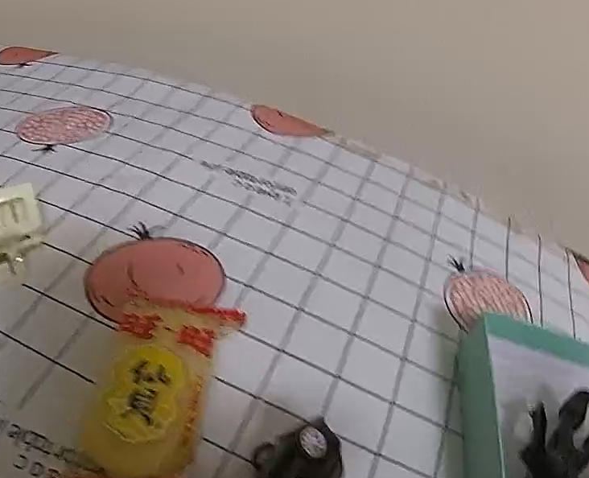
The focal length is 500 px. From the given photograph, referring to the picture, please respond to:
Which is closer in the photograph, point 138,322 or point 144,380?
point 144,380

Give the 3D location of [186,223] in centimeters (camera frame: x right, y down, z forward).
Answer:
(-6.1, -1.0, 28.1)

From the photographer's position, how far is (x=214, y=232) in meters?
0.279

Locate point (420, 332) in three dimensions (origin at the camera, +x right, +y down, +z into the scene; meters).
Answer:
(0.068, 0.048, 0.257)

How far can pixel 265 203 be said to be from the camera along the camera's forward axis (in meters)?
0.310

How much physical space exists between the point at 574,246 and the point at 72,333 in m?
0.402

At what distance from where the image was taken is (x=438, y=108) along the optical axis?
38.3 centimetres

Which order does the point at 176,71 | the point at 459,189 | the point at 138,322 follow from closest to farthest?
the point at 138,322 → the point at 459,189 → the point at 176,71

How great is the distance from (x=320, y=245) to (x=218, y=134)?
0.431ft

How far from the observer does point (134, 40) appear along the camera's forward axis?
0.427 metres

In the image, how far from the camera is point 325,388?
0.216m

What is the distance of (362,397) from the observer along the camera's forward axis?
216mm

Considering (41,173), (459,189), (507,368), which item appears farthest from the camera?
(459,189)

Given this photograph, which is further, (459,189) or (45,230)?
(459,189)

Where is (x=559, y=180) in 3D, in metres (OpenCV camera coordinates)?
(0.220, -0.062, 0.376)

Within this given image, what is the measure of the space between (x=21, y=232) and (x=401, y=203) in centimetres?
24.5

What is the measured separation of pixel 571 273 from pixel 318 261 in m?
0.214

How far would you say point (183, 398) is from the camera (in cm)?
16.9

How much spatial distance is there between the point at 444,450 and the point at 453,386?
1.53 inches

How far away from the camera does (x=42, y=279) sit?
0.753 feet

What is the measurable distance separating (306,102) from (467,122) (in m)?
0.133

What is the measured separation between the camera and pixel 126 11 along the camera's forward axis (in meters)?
0.416

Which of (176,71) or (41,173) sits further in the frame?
(176,71)
